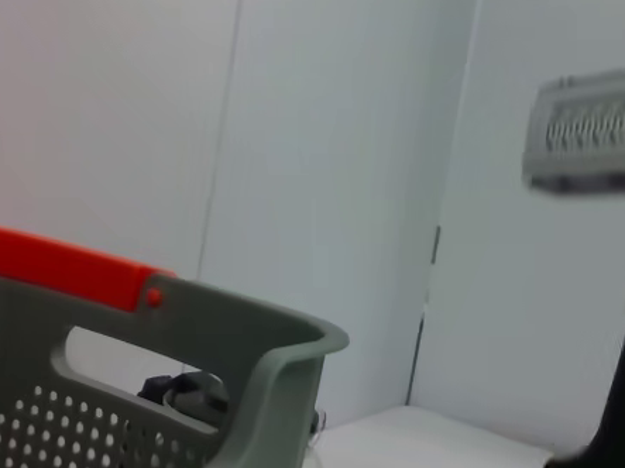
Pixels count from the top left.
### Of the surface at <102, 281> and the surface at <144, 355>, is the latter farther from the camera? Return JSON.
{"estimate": true}

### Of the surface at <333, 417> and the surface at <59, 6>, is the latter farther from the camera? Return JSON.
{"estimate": false}

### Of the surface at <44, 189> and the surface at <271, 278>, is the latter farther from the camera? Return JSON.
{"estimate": true}

